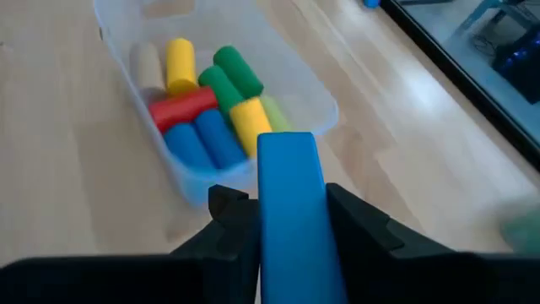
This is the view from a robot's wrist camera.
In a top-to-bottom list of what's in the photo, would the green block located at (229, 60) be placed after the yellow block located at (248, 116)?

no

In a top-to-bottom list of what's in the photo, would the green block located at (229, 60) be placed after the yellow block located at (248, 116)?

no

